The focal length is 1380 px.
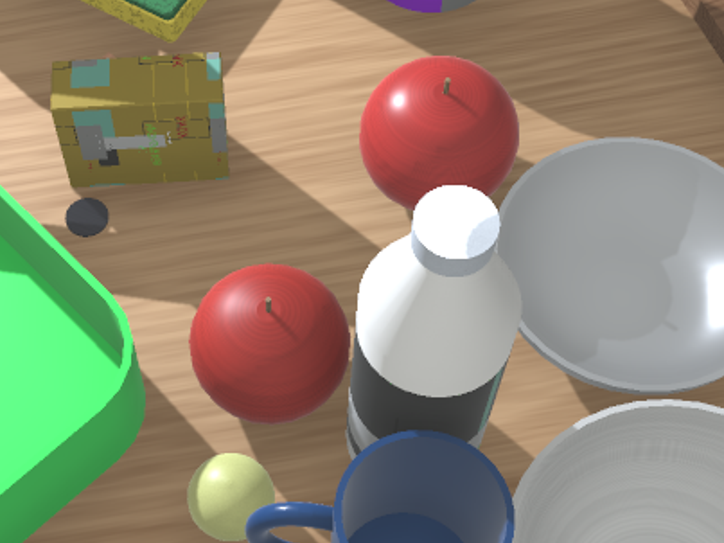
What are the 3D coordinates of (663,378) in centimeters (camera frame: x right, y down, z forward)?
(14.1, 5.0, 66.6)

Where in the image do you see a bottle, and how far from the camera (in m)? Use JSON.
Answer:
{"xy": [433, 324], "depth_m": 0.510}

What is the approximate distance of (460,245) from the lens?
1.580ft

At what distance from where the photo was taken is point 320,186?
727 millimetres

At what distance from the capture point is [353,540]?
2.072 ft

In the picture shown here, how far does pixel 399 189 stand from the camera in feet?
2.23

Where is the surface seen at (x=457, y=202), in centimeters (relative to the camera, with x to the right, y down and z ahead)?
(3.3, -2.4, 49.0)

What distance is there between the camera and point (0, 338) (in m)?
0.67

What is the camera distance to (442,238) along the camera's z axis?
1.583ft

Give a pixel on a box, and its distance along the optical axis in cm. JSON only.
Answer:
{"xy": [141, 119], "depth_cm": 67.1}

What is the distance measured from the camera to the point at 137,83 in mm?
666

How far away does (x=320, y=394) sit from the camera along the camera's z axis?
2.052 ft
